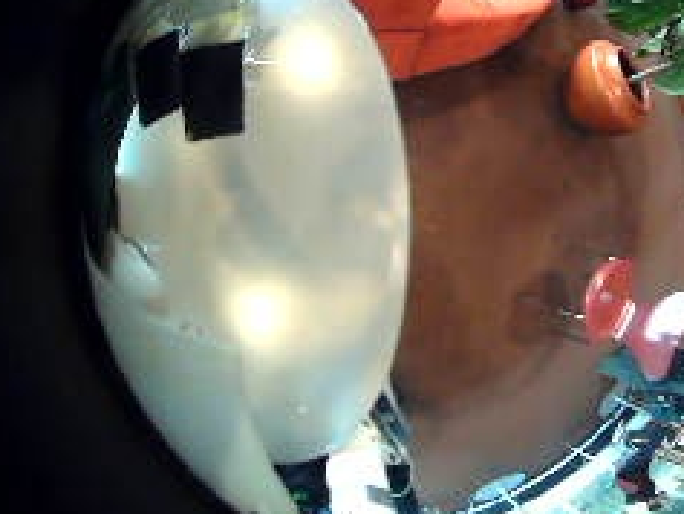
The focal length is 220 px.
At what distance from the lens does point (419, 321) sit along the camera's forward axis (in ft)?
3.458

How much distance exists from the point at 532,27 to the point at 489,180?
1.360m

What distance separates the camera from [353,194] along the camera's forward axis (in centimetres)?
23.2

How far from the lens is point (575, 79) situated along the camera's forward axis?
1.336 ft

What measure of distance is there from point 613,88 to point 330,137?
4.505ft

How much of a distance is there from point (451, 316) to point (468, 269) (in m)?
0.256

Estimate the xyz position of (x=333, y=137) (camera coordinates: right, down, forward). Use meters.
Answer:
(-0.019, -0.123, 0.225)

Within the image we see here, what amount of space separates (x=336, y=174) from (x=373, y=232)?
7.2cm

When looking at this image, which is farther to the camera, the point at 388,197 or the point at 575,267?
the point at 575,267

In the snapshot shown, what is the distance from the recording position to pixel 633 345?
0.377m

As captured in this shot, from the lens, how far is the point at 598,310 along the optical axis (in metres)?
0.537

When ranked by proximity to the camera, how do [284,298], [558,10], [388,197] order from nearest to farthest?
[388,197], [284,298], [558,10]

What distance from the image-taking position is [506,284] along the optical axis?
94.6 centimetres

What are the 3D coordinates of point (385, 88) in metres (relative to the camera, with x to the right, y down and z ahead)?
(0.029, -0.188, 0.205)

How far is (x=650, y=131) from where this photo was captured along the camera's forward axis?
31.0 centimetres

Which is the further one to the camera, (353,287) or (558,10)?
(558,10)

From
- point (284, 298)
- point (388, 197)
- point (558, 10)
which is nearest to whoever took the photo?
point (388, 197)

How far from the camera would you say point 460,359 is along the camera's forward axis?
3.511 feet

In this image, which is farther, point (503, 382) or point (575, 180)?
point (503, 382)

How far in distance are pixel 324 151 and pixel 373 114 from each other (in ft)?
0.222

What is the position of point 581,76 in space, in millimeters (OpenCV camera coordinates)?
(1130, -940, 358)

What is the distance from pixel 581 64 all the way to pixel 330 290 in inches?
60.65

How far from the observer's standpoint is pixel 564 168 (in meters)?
0.734
